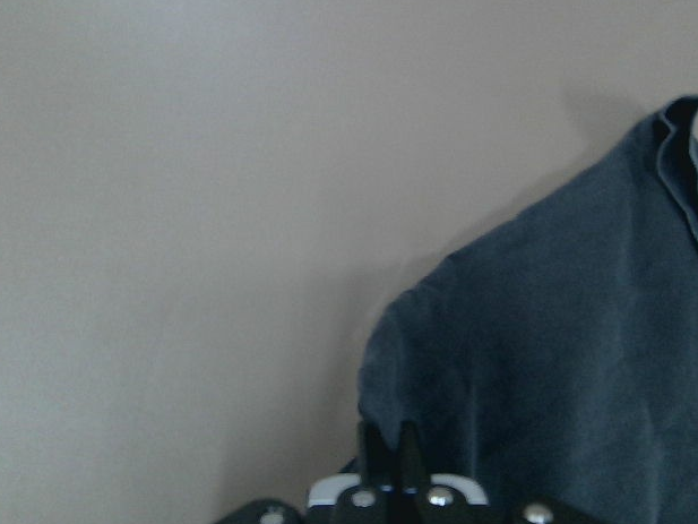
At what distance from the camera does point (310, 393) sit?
7.27 inches

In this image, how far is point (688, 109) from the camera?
0.254 meters

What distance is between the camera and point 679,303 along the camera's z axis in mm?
229

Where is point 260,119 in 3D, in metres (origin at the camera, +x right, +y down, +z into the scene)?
(-0.035, -0.057, 0.208)

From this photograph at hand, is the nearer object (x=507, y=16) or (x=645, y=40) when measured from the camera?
(x=507, y=16)

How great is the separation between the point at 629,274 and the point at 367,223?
0.118m

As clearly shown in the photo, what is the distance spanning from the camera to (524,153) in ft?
0.812

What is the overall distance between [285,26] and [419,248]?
11.0 cm

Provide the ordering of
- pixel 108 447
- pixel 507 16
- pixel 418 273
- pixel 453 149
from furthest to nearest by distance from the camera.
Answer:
pixel 507 16 > pixel 453 149 > pixel 418 273 > pixel 108 447

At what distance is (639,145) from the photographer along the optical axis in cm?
25.0

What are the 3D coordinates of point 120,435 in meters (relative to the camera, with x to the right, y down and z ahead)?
(-0.071, 0.054, 0.164)

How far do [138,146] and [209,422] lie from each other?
101 mm

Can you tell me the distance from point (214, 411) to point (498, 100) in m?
0.188

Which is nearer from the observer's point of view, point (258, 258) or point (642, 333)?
point (258, 258)

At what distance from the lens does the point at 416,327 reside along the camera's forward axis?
0.188 metres

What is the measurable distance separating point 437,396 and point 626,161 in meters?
0.150

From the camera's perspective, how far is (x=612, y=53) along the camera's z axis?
11.49 inches

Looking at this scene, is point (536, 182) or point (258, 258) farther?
point (536, 182)

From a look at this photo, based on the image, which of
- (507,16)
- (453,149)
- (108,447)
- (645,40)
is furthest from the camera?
(645,40)

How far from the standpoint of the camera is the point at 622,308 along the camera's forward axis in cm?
22.1

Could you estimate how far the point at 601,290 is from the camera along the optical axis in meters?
0.219

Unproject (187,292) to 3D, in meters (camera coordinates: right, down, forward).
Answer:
(-0.056, 0.011, 0.183)

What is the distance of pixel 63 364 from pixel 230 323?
5.3 centimetres
